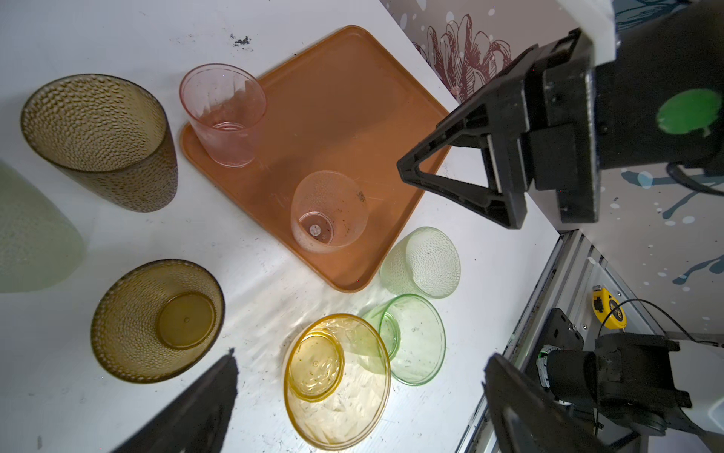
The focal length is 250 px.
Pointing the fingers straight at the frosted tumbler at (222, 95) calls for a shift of 14.4 cm to the left and 7.8 cm up.
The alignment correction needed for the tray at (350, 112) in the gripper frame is 1.0 cm to the left and 5.1 cm up.
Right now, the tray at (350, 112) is 36.8 cm from the gripper tips.
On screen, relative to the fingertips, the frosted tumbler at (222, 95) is higher.
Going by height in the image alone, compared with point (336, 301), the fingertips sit lower.
